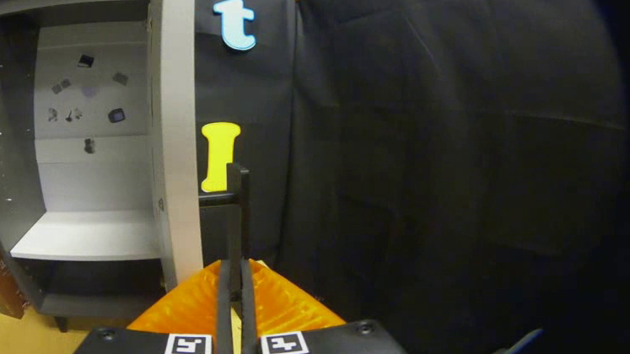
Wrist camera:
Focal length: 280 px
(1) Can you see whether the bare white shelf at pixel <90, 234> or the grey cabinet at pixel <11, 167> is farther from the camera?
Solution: bare white shelf
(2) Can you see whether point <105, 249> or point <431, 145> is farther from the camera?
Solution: point <431, 145>
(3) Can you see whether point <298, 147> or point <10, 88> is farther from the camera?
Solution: point <298, 147>
